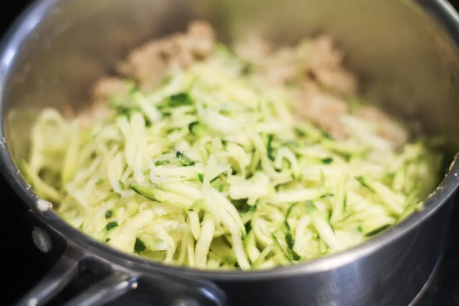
The food in pot at pixel x=230, y=156 — real length? [centimeters] A rough figure will do. 18 cm.
The food in pot at pixel x=230, y=156 is how far from the camera? [centimeters] A rough figure will do. 30 cm.
